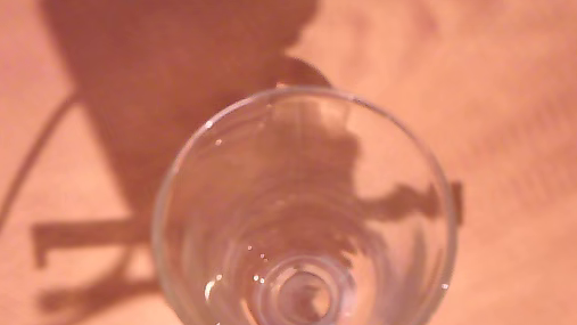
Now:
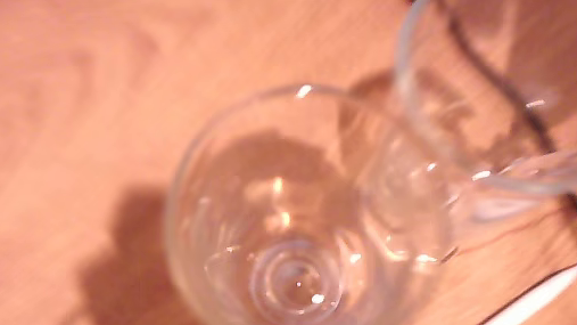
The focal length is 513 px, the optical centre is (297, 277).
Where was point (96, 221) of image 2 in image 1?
hidden
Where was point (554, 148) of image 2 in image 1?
out of view
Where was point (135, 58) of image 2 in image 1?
[412, 34]
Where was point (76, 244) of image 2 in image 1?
hidden
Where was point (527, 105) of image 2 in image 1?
out of view
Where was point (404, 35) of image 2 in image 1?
out of view
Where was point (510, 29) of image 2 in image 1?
out of view
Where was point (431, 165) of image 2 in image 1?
out of view
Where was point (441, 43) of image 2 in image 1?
out of view
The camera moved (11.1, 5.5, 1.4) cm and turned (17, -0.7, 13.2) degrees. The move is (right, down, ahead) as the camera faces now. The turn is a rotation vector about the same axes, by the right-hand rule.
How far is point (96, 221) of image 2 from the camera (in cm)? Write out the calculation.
Same point in image 1: hidden, so can't triangulate
Estimated depth ≈ 22.6 cm
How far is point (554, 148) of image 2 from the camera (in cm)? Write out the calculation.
Same point in image 1: out of view, so can't triangulate
Estimated depth ≈ 23.6 cm
